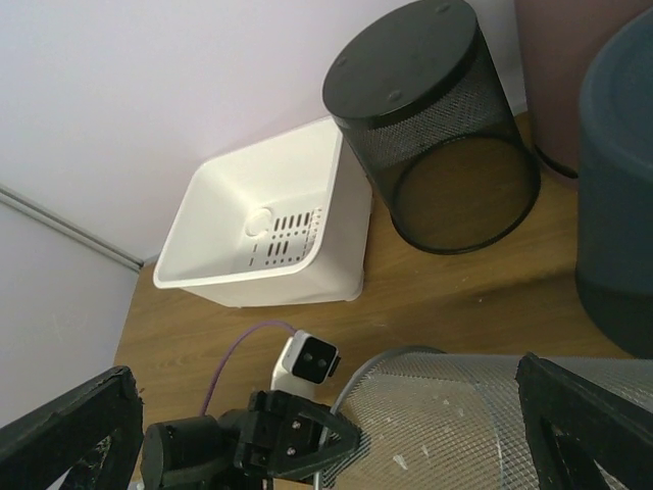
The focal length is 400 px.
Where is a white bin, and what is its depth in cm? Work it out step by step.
Position in the image: (268, 230)
Edge pixels: (176, 219), (369, 207)
Span in the image = √((369 - 176)² + (219 - 207)²) = 193 px
Physical span ≈ 35.3 cm
Distance from the camera = focal length · physical span / span in the image = 400 · 35.3 / 193 = 73.2 cm
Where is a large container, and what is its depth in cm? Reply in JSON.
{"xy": [615, 193], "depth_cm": 26.4}
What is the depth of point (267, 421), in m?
0.352
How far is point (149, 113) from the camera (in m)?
0.701
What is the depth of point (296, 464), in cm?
32.4
